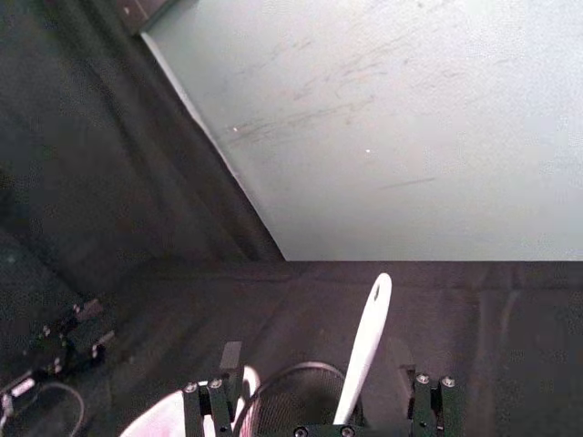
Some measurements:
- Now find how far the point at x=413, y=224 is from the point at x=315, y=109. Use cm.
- 33.1 centimeters
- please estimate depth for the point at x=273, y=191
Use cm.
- 97.1 centimeters
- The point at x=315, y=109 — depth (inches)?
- 29.5 inches
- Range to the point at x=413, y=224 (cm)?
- 80.1 centimeters
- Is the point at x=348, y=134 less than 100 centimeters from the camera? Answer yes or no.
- yes
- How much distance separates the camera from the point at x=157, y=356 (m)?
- 0.550 meters
